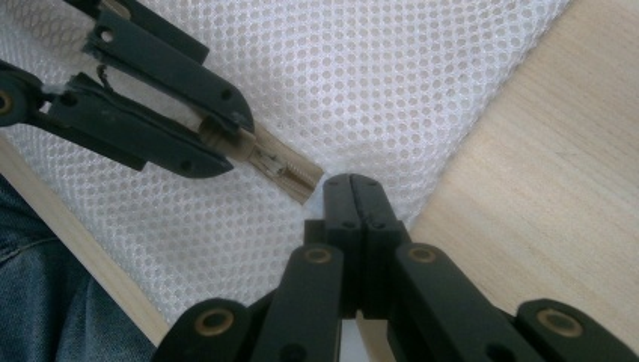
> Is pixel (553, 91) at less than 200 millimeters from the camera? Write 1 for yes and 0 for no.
1
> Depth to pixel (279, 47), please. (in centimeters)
About 11.4 centimeters from the camera.
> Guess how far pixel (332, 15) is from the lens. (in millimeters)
Approximately 113 millimeters.
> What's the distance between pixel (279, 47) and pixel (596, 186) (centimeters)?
Roughly 11.0 centimeters.
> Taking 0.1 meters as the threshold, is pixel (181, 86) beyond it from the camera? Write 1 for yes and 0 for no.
0
